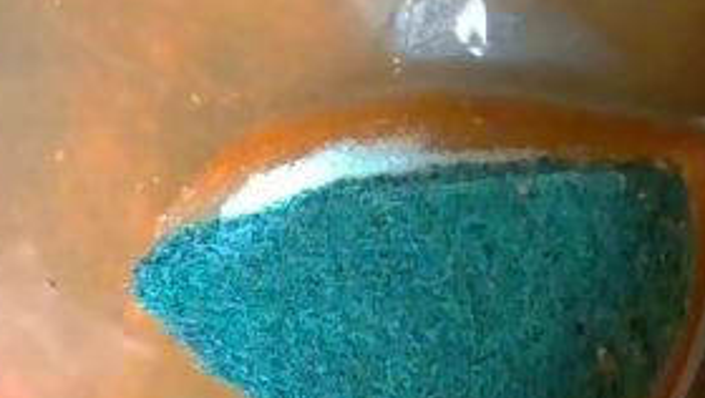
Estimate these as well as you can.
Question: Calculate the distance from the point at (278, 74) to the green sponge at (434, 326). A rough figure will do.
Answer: About 33 mm.

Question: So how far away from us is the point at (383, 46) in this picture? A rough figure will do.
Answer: About 83 mm.

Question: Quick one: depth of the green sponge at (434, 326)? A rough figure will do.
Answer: About 69 mm.

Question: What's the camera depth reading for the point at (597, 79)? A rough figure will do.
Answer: About 76 mm.

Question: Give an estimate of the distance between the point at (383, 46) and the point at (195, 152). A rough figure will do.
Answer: About 25 mm.

